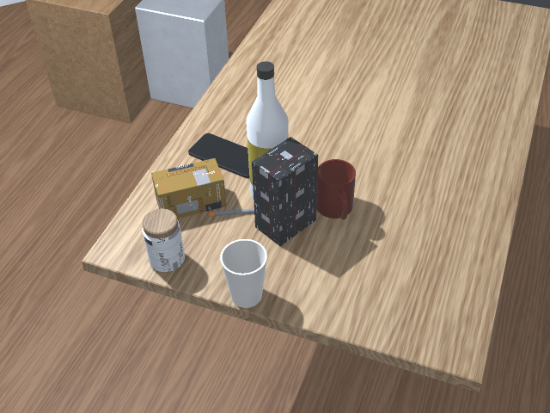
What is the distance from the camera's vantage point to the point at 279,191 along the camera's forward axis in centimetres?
123.8

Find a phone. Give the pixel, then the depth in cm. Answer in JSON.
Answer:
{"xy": [223, 153], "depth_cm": 151.2}

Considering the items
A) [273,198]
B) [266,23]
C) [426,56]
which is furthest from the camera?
[266,23]

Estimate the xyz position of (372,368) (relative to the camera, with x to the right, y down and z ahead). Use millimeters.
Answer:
(276, 458, 2039)

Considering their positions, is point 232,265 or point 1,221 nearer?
point 232,265

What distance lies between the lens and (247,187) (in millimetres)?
1453

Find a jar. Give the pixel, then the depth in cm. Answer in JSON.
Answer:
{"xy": [163, 240], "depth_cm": 123.9}

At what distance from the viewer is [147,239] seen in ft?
4.085

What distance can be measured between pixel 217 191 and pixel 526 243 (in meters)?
1.354

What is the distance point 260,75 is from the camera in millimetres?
1223

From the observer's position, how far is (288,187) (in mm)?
1250

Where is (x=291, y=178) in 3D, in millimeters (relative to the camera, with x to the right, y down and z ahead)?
(29, -48, 1243)

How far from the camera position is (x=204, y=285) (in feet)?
4.204

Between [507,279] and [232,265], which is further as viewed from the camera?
[507,279]

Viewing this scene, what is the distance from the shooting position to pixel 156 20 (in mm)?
2631

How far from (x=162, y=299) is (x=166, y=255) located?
0.988 m

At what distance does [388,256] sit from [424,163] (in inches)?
10.70

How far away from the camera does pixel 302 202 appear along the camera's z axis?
131.4cm

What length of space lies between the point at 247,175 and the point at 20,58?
206.1cm
